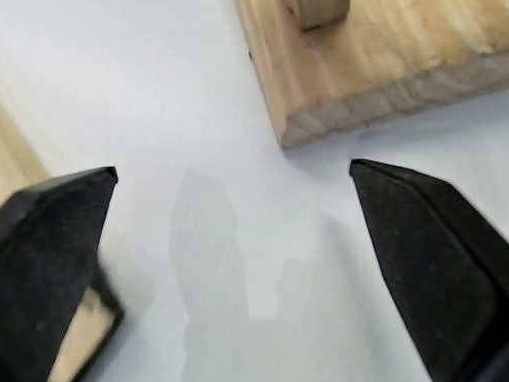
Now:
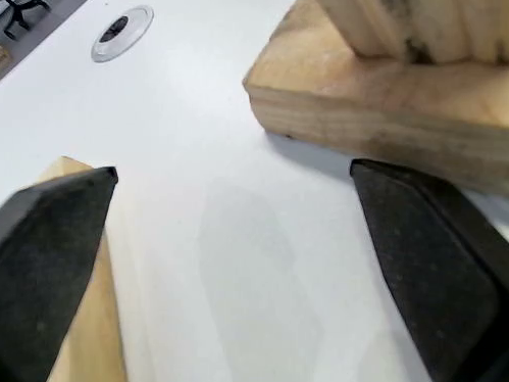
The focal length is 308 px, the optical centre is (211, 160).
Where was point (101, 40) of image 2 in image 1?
out of view
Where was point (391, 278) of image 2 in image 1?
on the gripper
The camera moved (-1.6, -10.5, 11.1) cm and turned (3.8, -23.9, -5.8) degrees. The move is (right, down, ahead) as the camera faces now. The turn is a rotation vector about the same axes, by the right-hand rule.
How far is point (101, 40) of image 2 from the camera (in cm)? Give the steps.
In image 1: out of view, so can't triangulate
Estimated depth ≈ 29.3 cm
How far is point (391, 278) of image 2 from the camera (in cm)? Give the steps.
In image 1: it moves with the camera, so can't triangulate
Estimated depth ≈ 7.5 cm
